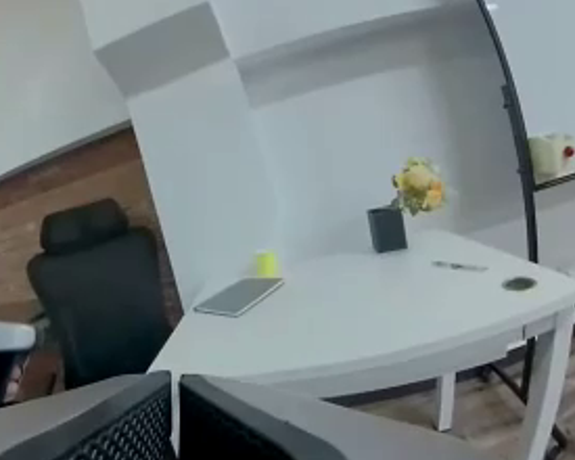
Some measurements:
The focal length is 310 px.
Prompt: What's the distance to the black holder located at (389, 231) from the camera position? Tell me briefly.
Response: 38 inches or so.

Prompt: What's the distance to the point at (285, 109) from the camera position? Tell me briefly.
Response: 46 inches or so.

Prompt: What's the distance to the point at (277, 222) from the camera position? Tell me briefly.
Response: 42 inches or so.

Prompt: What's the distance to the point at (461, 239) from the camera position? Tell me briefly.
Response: 37 inches or so.

